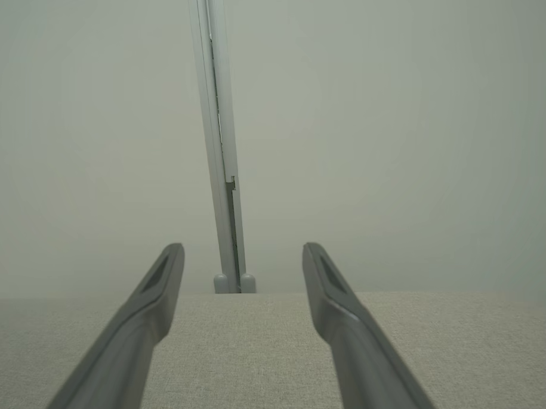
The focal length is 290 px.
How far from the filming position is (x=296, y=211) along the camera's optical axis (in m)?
0.72

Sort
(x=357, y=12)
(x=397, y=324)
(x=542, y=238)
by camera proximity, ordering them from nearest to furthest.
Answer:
(x=397, y=324) → (x=357, y=12) → (x=542, y=238)

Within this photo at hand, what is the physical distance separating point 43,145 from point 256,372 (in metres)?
0.76

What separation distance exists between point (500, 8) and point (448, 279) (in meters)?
0.57

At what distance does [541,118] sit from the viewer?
654 mm

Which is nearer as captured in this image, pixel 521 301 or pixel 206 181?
pixel 521 301

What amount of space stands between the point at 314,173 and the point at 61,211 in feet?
2.16

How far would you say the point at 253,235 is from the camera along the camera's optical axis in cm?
73.4

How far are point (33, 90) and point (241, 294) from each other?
70.0cm

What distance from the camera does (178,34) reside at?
63.4 cm

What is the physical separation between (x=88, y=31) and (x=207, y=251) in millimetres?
573

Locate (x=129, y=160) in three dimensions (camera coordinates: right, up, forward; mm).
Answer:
(-351, 109, 695)

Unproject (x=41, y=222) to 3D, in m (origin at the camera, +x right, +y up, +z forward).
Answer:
(-0.626, -0.045, 0.724)

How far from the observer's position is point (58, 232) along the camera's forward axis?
2.397ft

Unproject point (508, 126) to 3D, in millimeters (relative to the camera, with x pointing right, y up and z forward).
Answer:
(481, 159, 661)

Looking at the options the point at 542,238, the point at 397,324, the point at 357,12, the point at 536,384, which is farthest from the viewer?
the point at 542,238

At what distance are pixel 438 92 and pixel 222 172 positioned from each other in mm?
485

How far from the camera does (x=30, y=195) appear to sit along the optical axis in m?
0.71

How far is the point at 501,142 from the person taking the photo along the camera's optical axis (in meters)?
0.67

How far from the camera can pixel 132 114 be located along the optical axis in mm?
673

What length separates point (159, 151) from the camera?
0.69m

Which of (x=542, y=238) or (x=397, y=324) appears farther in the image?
(x=542, y=238)

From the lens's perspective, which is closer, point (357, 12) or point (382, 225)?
point (357, 12)
